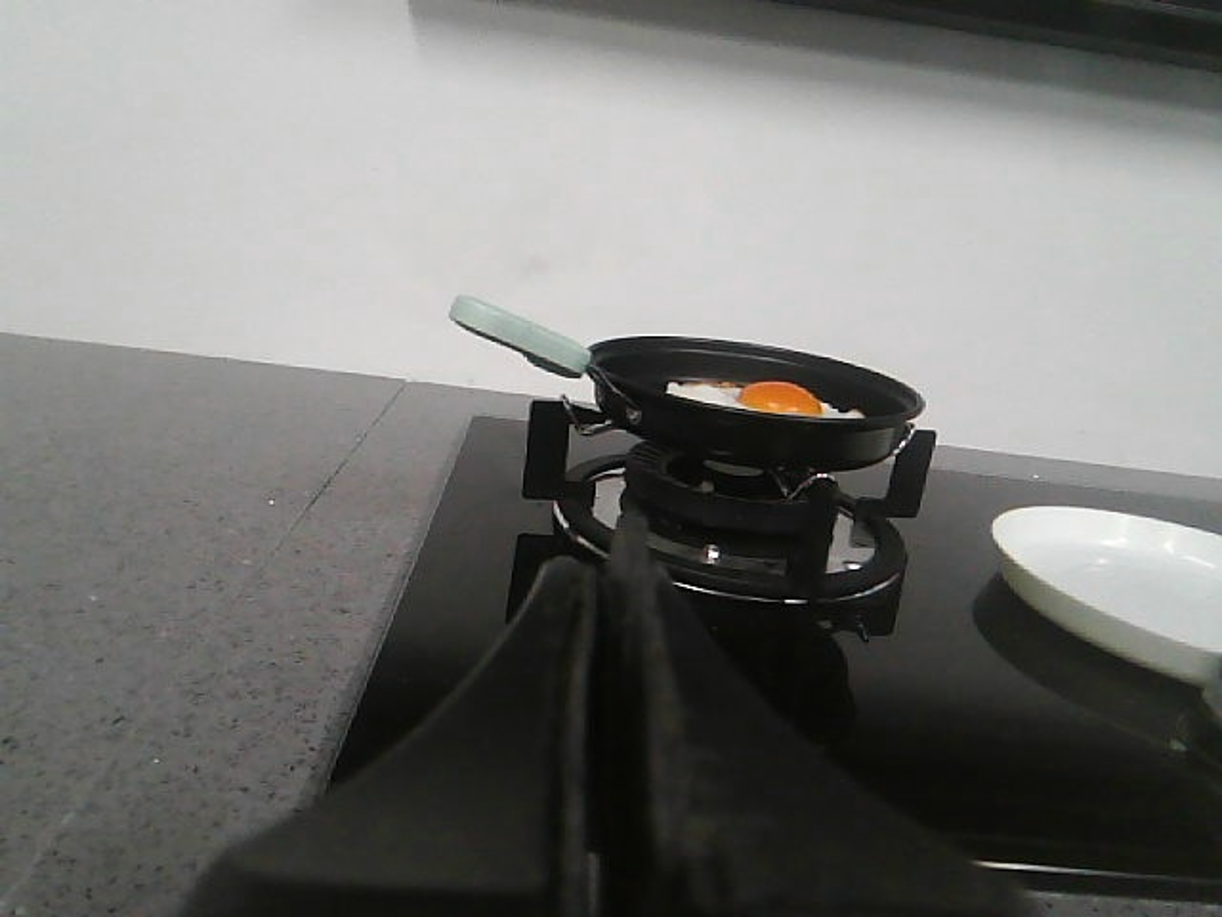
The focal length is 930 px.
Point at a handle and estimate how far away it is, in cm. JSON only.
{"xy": [554, 352], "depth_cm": 38.3}
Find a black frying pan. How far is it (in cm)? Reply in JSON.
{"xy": [621, 392], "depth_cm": 40.5}
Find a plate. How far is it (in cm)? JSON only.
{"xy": [1131, 583], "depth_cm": 47.6}
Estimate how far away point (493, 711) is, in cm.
7.6
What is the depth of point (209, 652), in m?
0.32
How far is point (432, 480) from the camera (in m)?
0.52
